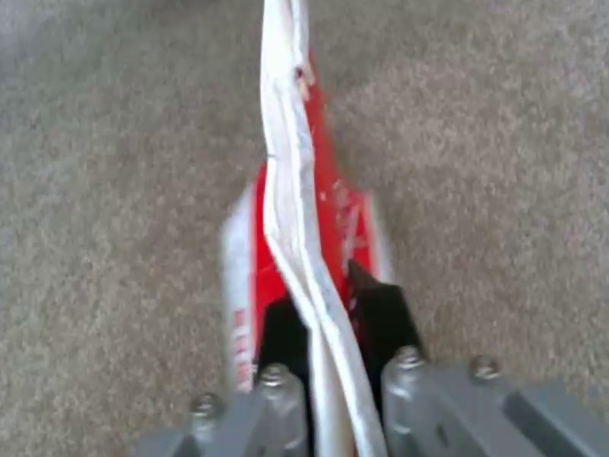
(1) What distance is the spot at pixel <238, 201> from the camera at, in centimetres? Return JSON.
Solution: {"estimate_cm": 18.9}
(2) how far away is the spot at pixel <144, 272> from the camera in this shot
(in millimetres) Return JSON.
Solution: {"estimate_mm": 180}
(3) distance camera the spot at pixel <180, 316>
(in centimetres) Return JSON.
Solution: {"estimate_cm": 16.9}
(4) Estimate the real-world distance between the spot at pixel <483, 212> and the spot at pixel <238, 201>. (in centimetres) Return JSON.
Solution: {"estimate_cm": 11.6}
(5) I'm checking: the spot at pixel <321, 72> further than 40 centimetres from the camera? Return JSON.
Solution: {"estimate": false}
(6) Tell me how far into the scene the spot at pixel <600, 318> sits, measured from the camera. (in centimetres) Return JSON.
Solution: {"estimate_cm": 14.4}
